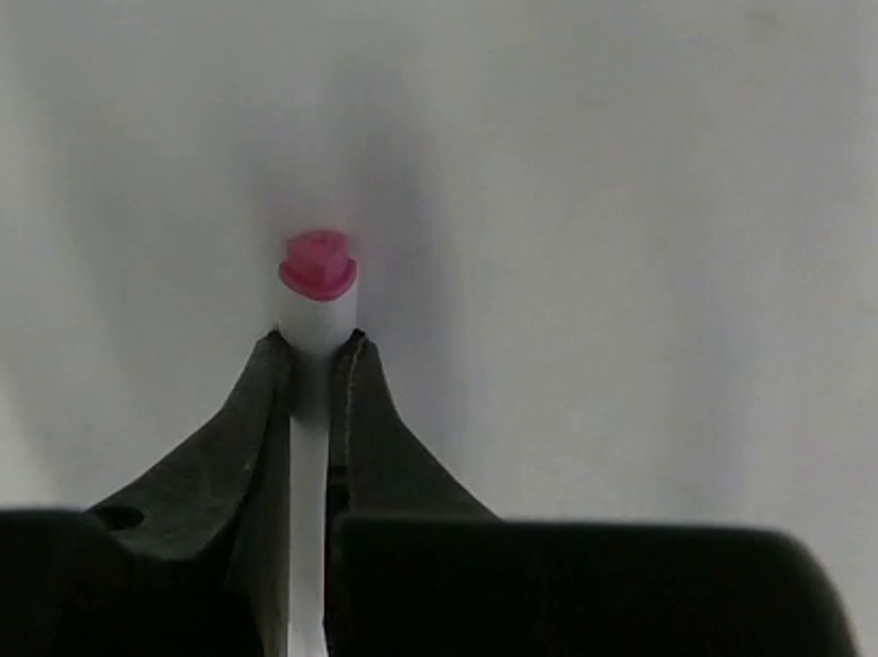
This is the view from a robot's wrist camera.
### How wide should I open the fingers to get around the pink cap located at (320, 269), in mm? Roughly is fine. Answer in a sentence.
The pink cap located at (320, 269) is approximately 12 mm in width.

